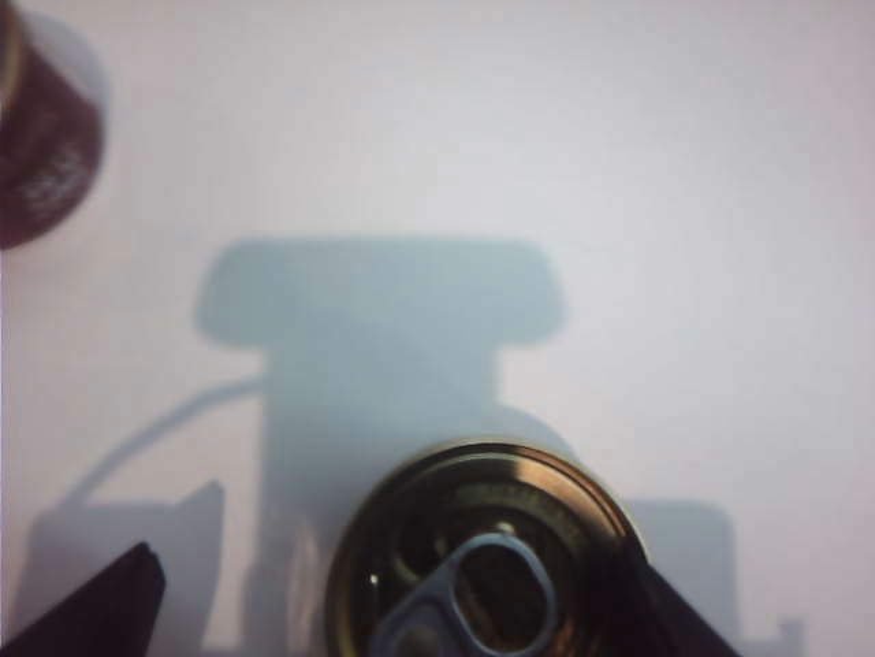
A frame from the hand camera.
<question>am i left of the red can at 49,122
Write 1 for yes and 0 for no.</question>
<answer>0</answer>
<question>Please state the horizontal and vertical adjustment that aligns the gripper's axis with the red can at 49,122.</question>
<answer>To line the gripper up with the red can at 49,122 in its own frame, it should move 6.9 cm left and 5.2 cm up.</answer>
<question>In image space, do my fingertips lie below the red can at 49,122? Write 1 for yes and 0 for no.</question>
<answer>1.</answer>
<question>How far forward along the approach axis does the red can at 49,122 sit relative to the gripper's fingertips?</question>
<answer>The axial distance from the jaws to the red can at 49,122 is 6.1 cm.</answer>
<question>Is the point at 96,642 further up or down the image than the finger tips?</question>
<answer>The point at 96,642 is further down in the image.</answer>
